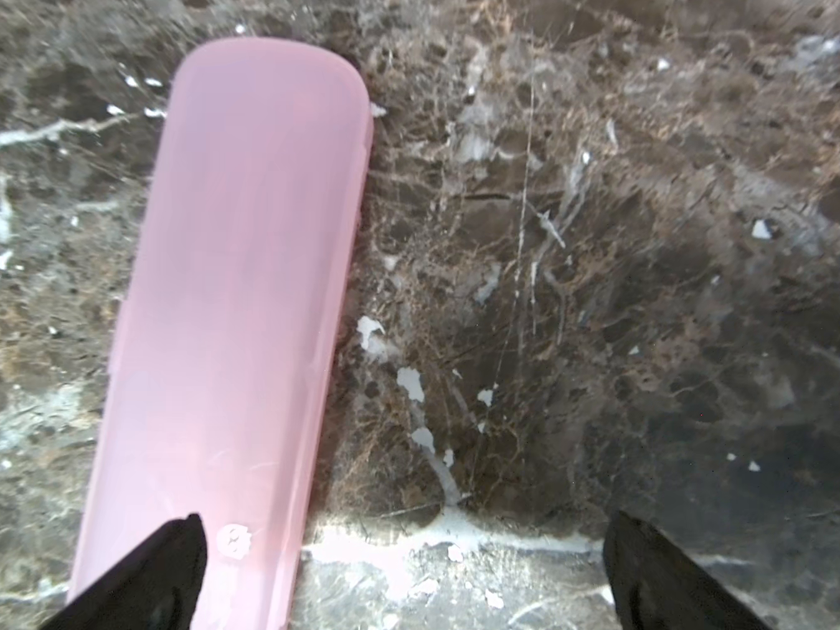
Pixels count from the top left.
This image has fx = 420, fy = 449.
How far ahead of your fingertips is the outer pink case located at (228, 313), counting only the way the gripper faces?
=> Approximately 3 in.
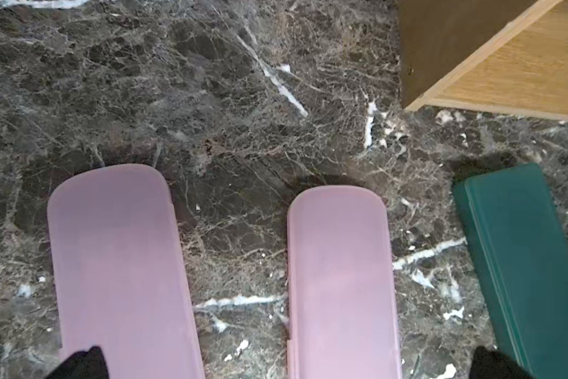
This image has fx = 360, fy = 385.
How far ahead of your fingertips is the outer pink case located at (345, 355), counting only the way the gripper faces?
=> Approximately 4 in.
